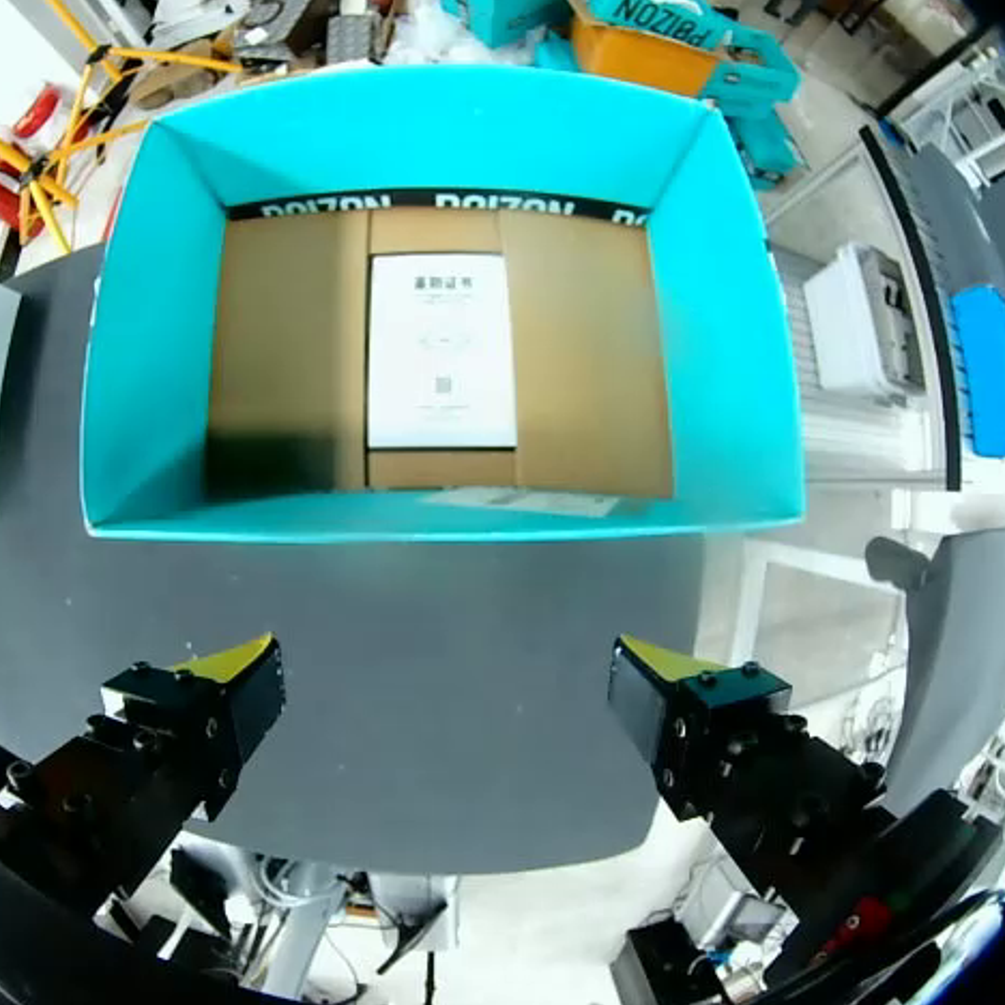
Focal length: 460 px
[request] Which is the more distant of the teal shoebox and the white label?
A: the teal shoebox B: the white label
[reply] B: the white label
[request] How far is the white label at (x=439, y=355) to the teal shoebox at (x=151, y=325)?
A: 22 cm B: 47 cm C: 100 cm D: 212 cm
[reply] A: 22 cm
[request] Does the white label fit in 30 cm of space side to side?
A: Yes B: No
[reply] A: Yes
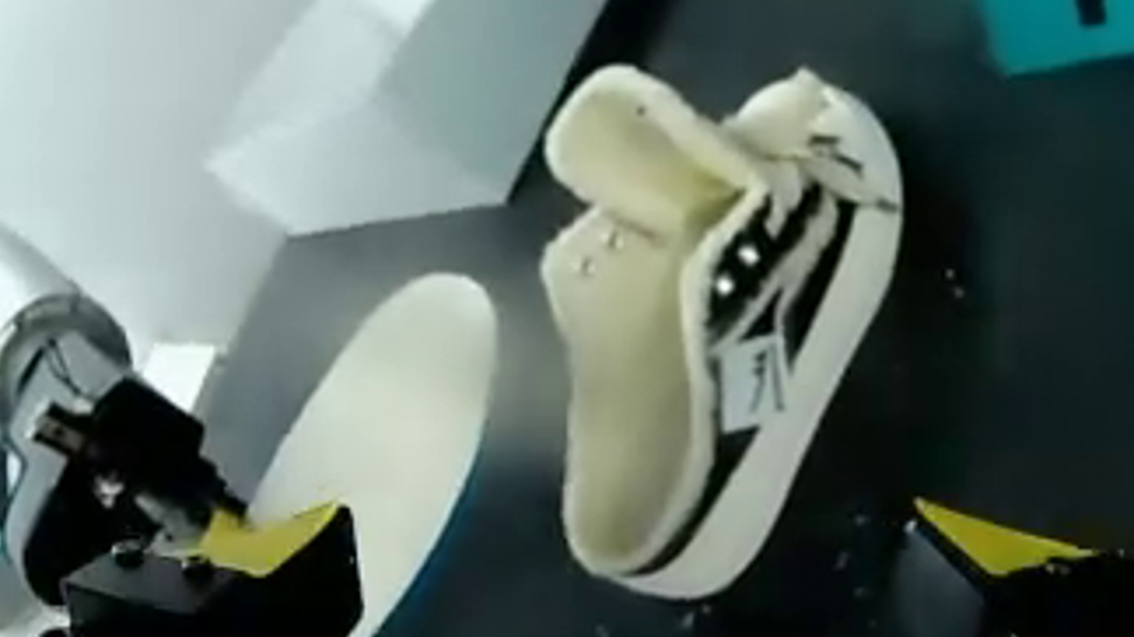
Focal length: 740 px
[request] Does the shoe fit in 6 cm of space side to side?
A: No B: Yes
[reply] A: No
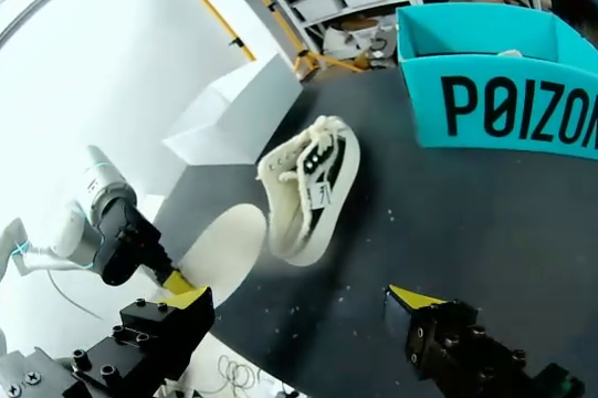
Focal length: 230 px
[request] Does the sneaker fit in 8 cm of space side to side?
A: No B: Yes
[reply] A: No
